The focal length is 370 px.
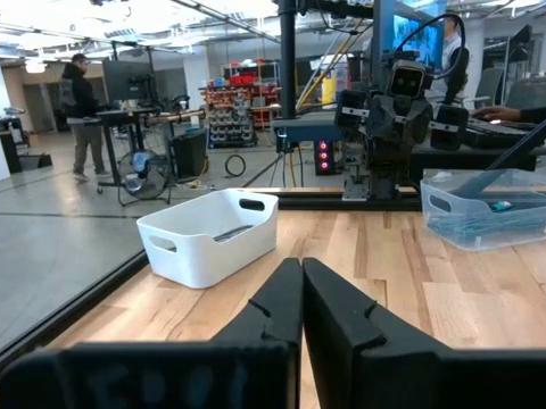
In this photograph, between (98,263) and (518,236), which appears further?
(98,263)

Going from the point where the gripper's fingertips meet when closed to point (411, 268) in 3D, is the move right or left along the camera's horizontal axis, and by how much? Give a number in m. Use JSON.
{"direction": "right", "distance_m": 0.134}

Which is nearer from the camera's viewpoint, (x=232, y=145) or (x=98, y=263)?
(x=98, y=263)

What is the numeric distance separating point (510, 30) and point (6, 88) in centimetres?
511.7

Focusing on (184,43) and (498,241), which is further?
(184,43)

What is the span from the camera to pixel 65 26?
391.7 centimetres

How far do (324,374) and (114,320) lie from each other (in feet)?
1.112

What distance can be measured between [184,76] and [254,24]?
948 millimetres

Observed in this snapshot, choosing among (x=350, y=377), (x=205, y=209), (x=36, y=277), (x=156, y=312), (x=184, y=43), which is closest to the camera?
(x=350, y=377)

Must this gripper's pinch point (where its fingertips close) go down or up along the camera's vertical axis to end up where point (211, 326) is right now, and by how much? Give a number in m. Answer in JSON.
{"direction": "down", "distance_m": 0.093}

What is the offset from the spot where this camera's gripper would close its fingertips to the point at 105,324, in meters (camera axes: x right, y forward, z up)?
(-0.174, 0.248, -0.098)

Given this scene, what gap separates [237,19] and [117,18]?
1.275 m

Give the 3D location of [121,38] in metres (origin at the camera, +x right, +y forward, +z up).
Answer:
(-1.648, 3.956, 1.805)

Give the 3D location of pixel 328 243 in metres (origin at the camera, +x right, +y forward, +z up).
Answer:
(0.066, 0.447, -0.048)

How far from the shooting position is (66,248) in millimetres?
2224

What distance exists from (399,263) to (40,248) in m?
2.467

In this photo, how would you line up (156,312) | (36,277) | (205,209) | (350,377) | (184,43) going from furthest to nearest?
1. (184,43)
2. (36,277)
3. (205,209)
4. (156,312)
5. (350,377)

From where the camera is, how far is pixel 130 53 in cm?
402.6

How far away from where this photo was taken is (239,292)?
14.95 inches

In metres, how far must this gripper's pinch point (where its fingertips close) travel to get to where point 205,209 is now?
0.388

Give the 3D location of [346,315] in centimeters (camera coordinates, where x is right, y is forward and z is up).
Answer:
(1.4, 6.9, -2.1)

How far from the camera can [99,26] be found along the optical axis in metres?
3.934

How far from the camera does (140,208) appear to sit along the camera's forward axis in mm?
2661

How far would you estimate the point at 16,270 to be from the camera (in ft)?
6.666

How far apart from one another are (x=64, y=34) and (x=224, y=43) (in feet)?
5.731

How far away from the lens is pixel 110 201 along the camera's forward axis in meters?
2.870

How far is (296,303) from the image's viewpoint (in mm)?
74
